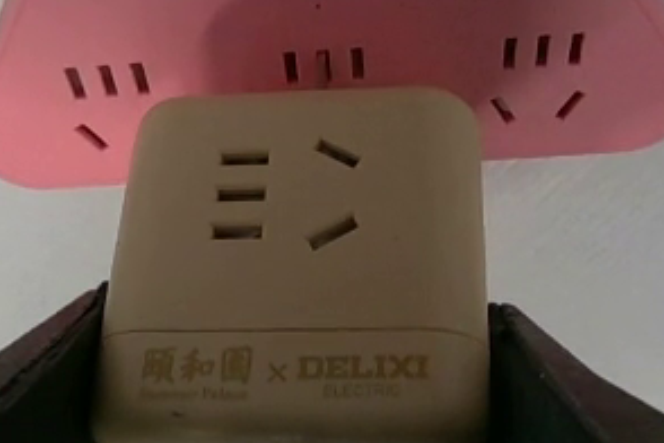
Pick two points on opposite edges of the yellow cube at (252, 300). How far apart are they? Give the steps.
Actual span ≈ 5.4 cm
Edge pixels: (107, 300), (486, 300)
Span in pixels = 486 - 107 = 379 px
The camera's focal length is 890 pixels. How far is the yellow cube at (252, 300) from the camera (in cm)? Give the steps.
Depth = focal length × actual span / span in pixels = 890 × 5.4 / 379 = 12.7 cm
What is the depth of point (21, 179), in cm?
18.4
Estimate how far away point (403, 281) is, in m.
0.122
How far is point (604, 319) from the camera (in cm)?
25.5
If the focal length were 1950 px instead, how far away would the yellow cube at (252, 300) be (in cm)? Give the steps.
Depth = focal length × actual span / span in pixels = 1950 × 5.4 / 379 = 27.8 cm
